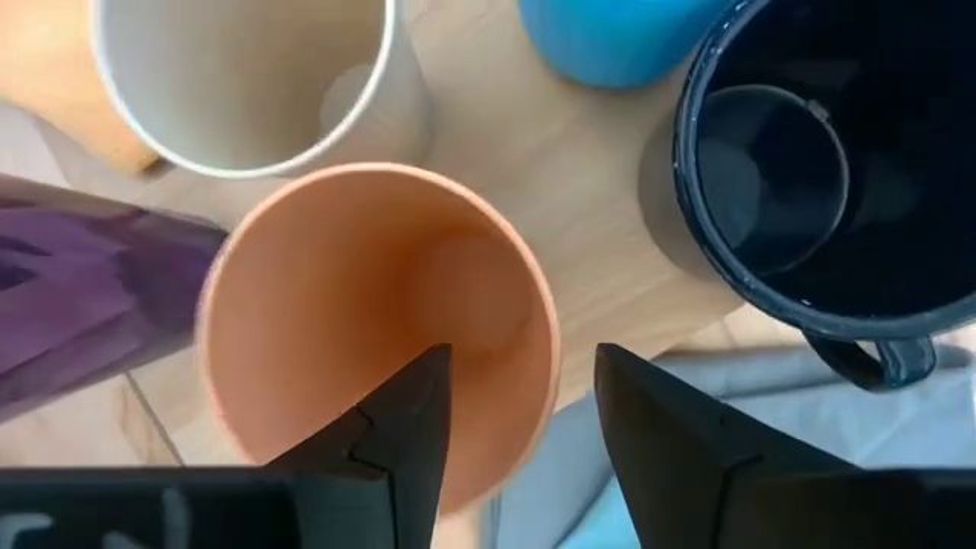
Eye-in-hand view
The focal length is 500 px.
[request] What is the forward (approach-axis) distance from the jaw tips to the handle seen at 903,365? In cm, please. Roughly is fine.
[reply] Approximately 3 cm.
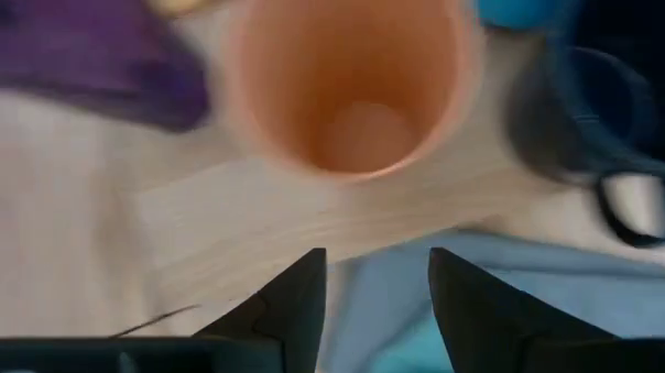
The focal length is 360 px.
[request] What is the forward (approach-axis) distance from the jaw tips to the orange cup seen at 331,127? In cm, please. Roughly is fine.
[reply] Approximately 14 cm.
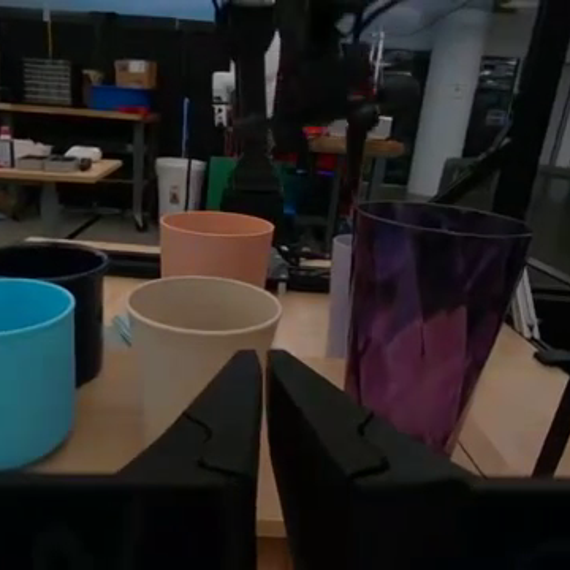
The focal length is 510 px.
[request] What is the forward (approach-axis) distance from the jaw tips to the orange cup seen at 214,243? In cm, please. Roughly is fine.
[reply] Approximately 22 cm.
